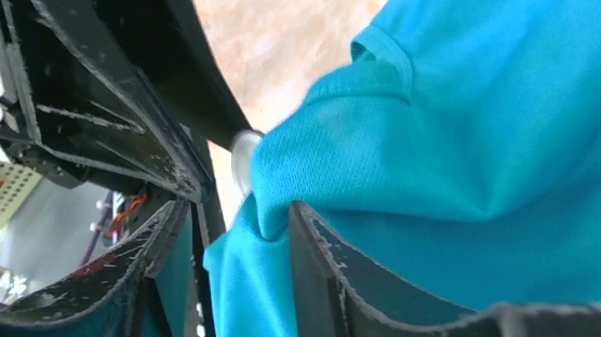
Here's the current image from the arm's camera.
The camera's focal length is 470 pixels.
How big is the sideways gap from the hand to the clothing at 493,152, and which way? Answer in inches. Roughly is fine. Answer in a sentence.
Measured left/right from the fingertips, the clothing at 493,152 sits 4 in right.

